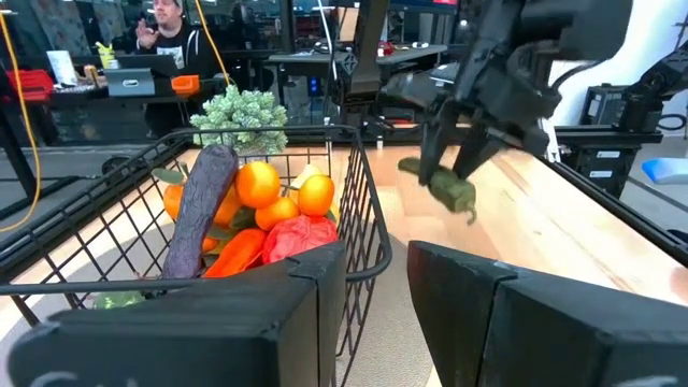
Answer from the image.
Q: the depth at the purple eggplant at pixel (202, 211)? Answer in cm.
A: around 27.6 centimeters
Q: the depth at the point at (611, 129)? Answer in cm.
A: around 69.0 centimeters
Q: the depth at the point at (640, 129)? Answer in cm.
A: around 65.9 centimeters
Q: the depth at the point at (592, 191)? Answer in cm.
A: around 53.6 centimeters
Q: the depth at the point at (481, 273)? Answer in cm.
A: around 6.7 centimeters
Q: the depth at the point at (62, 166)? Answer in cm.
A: around 325.6 centimeters
